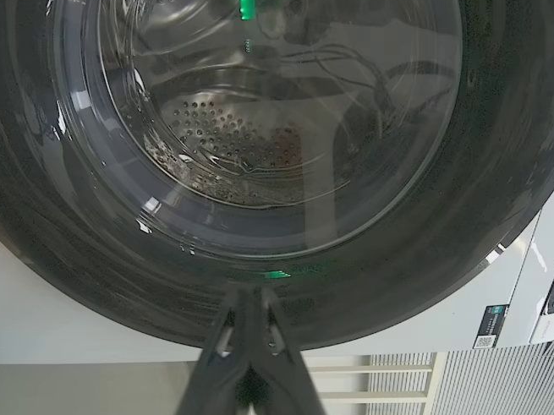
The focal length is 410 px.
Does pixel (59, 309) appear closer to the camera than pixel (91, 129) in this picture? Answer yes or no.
No

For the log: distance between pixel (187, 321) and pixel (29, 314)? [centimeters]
Around 18.4 centimetres

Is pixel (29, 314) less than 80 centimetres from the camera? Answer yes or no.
Yes

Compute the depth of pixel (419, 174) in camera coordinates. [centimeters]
Around 36.7 centimetres

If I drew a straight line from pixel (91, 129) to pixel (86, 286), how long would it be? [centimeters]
Around 14.1 centimetres

